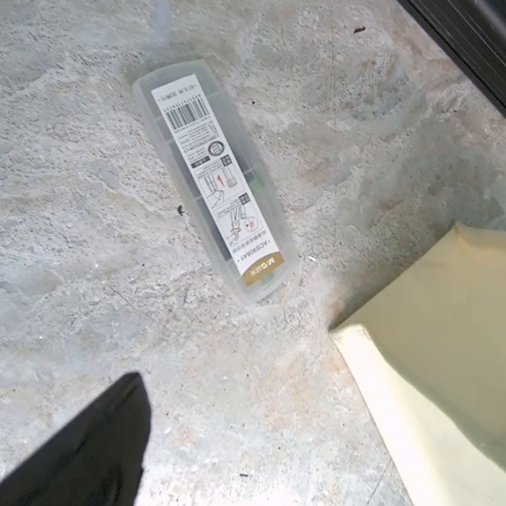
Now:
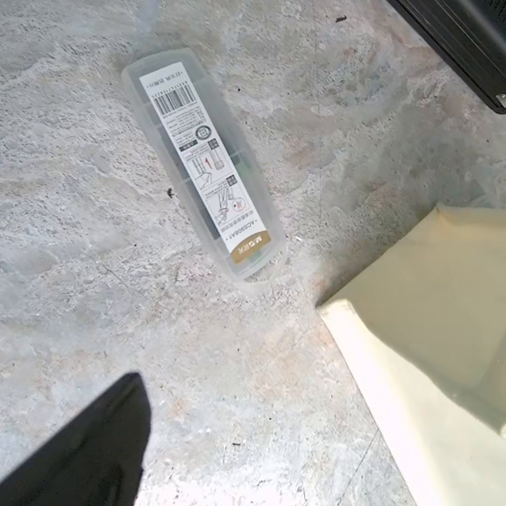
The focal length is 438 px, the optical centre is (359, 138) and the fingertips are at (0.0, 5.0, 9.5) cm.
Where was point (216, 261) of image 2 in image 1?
[227, 282]
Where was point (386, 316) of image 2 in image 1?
[403, 343]
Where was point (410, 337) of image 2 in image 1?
[429, 369]
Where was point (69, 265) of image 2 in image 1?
[74, 286]
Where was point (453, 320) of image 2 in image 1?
[477, 356]
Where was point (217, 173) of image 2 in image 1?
[229, 191]
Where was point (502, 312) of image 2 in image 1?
out of view
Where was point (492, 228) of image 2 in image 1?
out of view
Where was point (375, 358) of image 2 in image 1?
[391, 389]
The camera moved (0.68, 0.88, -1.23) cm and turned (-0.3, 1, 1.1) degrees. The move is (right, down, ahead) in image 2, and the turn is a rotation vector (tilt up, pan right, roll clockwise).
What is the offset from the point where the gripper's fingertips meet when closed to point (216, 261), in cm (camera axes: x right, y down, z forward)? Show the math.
Match in image 1: (227, 282)
Lens distortion: small
Without the rotation = (227, 282) rotated by (0.3, -1, -1.1) degrees = (222, 283)
Shift in y = 283 − 261 = 22 px
Pixels from centre = 283 − 138 = 145 px
Depth = (focal length × move down − pixels from centre × move ahead) ÷ shift = (438 × 0.88 − 145 × (-1.23)) ÷ 22 = (385.44 − (-178.35)) ÷ 22 = 563.79 ÷ 22 = 25.6 cm
Right of the camera ≈ -8.4 cm
Down from the camera ≈ 6.7 cm
From the fingertips = (right, down, depth) − fingertips = (-8.4, 6.7, 25.6) − (0.0, 5.0, 9.5) = (-8.4, 1.7, 16.1) cm
Between the fingers? no
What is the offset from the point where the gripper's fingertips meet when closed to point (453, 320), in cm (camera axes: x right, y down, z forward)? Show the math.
Match in image 1: (477, 356)
Lens distortion: small
Without the rotation = (477, 356) rotated by (0.3, -1, -1.1) degrees = (473, 350)
Shift in y = 350 − 320 = 30 px
Pixels from centre = 350 − 138 = 212 px
Depth = (focal length × move down − pixels from centre × move ahead) ÷ shift = (438 × 0.88 − 212 × (-1.23)) ÷ 30 = (385.44 − (-260.76)) ÷ 30 = 646.2 ÷ 30 = 21.5 cm
Right of the camera ≈ 4.6 cm
Down from the camera ≈ 8.4 cm
From the fingertips = (right, down, depth) − fingertips = (4.6, 8.4, 21.5) − (0.0, 5.0, 9.5) = (4.6, 3.4, 12.0) cm
Between the fingers? no
